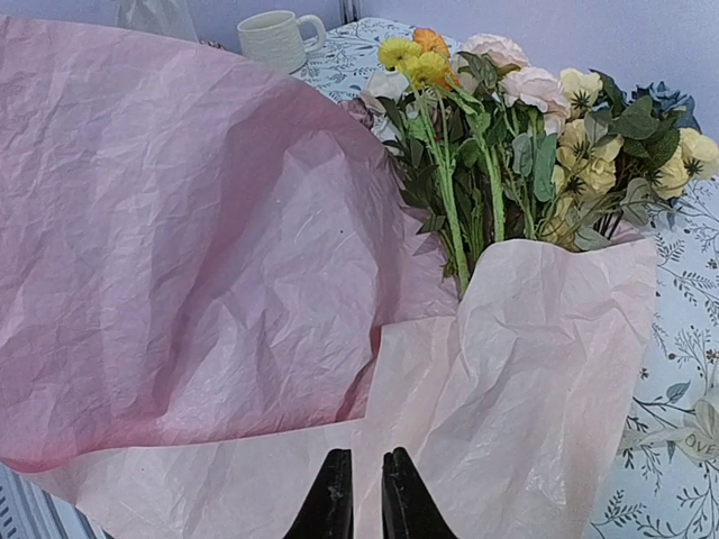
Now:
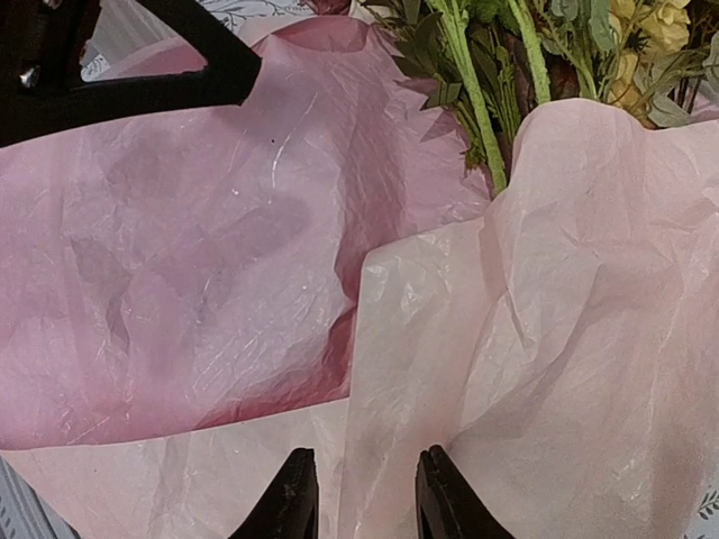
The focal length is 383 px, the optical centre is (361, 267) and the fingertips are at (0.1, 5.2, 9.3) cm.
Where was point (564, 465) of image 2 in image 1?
[500, 461]
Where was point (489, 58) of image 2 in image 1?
[466, 197]
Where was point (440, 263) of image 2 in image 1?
[428, 340]
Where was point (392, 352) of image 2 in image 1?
[394, 391]
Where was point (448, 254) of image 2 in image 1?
[434, 335]
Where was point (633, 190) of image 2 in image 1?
[550, 294]
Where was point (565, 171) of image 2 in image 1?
[500, 284]
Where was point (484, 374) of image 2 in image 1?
[446, 398]
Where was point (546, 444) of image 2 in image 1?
[487, 447]
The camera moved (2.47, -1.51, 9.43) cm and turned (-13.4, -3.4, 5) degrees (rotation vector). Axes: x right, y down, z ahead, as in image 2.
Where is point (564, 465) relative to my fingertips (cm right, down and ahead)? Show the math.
Match in image 1: (500, 461)
Lens distortion: large, but it mostly cancels out here
With the camera's turn undone = (500, 461) rotated by (13.4, 3.4, -5) degrees = (526, 349)
Shift in y = 349 - 465 = -116 px
Pixels from centre = 349 - 267 = 82 px
Depth = (focal length * move down - pixels from centre * move ahead) / shift = (383 * (-1.51) - 82 * 9.43) / (-116) = (-578.33 - 773.26) / (-116) = -1351.59 / (-116) = 11.7 cm
Right of the camera ≈ 7.7 cm
Down from the camera ≈ 7.5 cm
Offset = (right, down, depth) - fingertips = (7.7, 7.5, 11.7) - (0.1, 5.2, 9.3) = (7.6, 2.3, 2.4) cm
Would closing now pinch that exact spot? no
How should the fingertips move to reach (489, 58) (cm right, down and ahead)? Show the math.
Match in image 1: (466, 197)
Lens distortion: too large to triangulate
Depth by eye ≈ 20.2 cm
Right of the camera ≈ 7.8 cm
Down from the camera ≈ -12.8 cm
Offset = (right, down, depth) - fingertips = (7.8, -12.8, 20.2) - (0.1, 5.2, 9.3) = (7.7, -18.0, 10.9) cm
Would closing now pinch that exact spot? no
